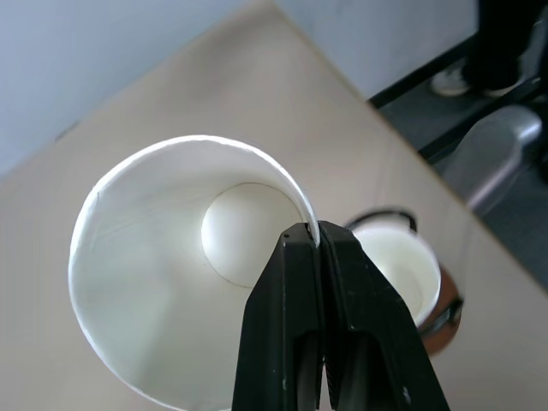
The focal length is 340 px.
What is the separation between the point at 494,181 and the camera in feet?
1.392

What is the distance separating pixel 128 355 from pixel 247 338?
5.0 cm

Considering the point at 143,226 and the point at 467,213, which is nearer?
the point at 143,226

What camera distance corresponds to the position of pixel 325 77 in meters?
0.444

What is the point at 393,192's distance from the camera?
1.171 ft

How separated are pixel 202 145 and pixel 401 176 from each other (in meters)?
0.315

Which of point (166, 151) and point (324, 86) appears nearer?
point (166, 151)

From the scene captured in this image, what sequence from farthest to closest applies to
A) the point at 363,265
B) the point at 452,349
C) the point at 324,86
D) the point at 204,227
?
1. the point at 324,86
2. the point at 452,349
3. the point at 204,227
4. the point at 363,265

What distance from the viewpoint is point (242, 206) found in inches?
5.91

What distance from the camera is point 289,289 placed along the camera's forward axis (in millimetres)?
65

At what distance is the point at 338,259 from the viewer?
0.071m

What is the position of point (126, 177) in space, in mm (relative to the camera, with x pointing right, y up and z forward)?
(-39, 8, 89)

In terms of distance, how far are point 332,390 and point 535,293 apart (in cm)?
30.0

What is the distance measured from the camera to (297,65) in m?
0.469

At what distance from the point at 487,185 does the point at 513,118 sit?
3.48 inches

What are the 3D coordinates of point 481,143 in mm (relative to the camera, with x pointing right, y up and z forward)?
(271, 83, 437)

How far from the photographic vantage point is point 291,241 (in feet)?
0.255

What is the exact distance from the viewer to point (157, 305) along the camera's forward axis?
0.119m

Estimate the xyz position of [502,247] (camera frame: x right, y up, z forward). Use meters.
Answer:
(0.206, -0.037, 0.303)

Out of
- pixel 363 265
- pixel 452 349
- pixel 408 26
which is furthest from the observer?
pixel 408 26

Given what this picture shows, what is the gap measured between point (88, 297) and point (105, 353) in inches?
0.61

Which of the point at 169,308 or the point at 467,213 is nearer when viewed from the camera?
the point at 169,308

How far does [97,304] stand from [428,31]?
1145mm
